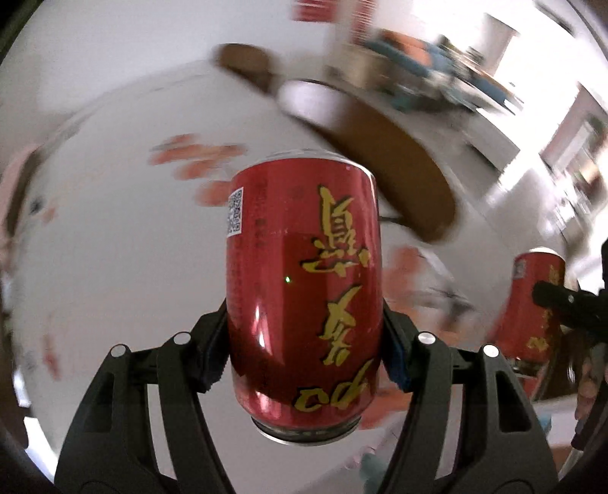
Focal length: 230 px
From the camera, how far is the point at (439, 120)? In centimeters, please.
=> Looks like 235 cm.
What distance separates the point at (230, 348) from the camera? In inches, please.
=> 3 in or so.
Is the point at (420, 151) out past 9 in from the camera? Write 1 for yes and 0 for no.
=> 1
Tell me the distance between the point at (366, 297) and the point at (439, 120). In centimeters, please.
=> approx 319 cm
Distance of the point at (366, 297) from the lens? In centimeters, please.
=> Estimated at 8 cm.
